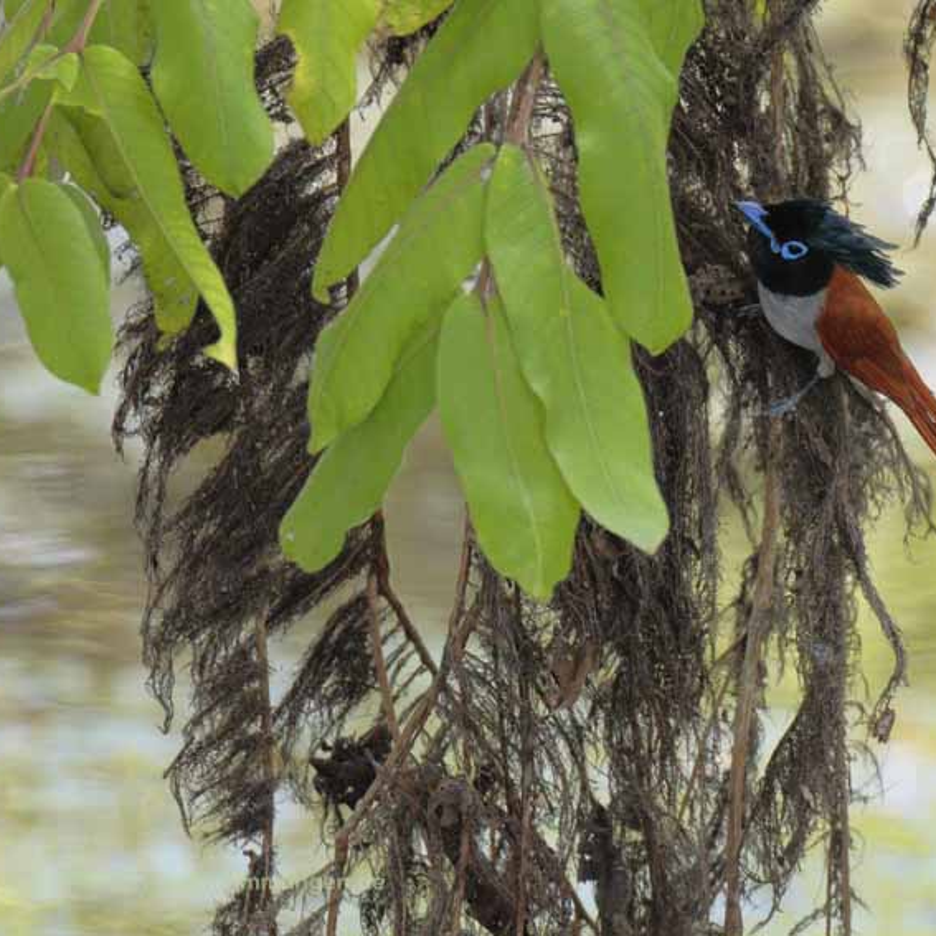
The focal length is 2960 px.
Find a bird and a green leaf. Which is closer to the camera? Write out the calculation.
Bird: at (874, 362), depth ≈ 147.1 cm
Green leaf: at (572, 360), depth ≈ 107.5 cm
Depths: 107.5 < 147.1
Closer: green leaf
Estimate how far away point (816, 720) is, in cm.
152.9
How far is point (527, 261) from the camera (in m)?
1.088
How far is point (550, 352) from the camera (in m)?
1.078
